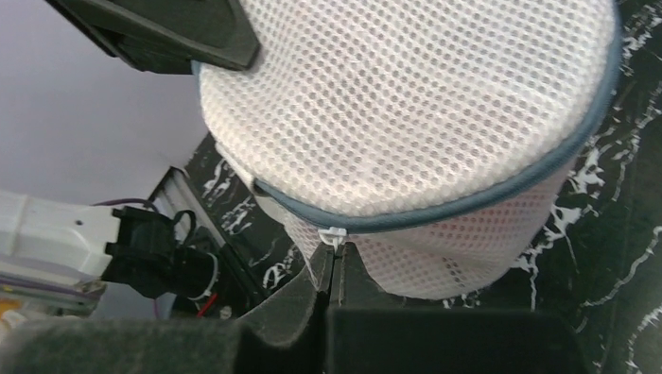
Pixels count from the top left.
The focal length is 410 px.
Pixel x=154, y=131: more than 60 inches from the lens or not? No.
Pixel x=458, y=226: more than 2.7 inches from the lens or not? Yes.
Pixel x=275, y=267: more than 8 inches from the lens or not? Yes.
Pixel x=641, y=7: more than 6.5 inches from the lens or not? Yes.
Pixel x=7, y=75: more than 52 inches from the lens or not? No.
